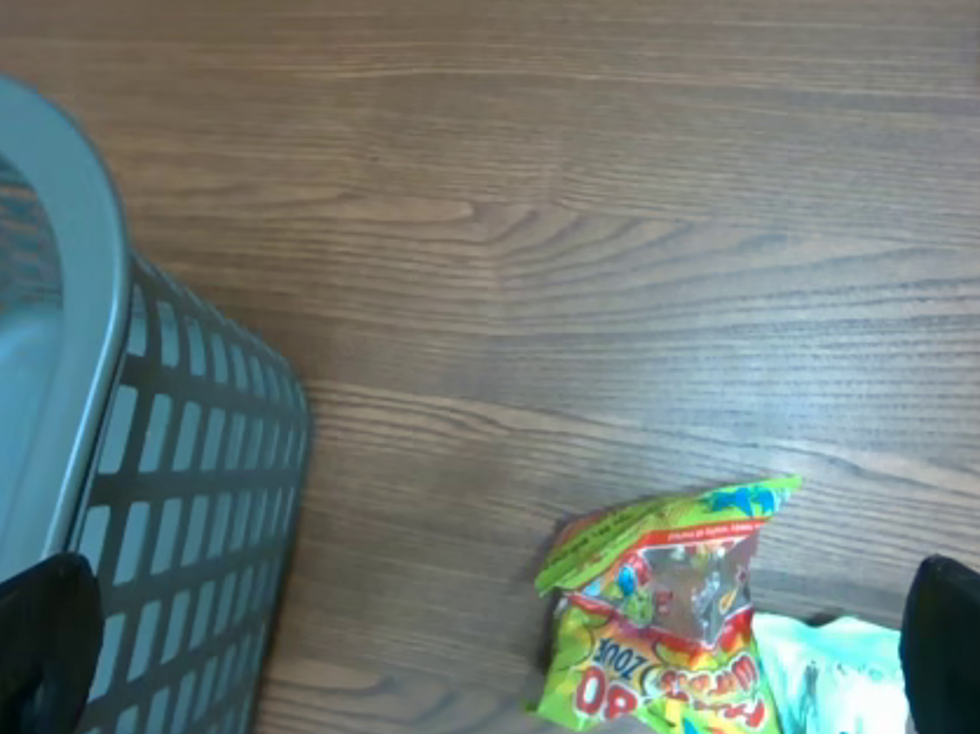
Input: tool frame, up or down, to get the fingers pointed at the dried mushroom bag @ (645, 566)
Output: down
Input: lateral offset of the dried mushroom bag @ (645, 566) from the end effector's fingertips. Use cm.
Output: right 7.9
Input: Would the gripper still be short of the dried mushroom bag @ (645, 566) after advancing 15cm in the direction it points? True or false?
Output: True.
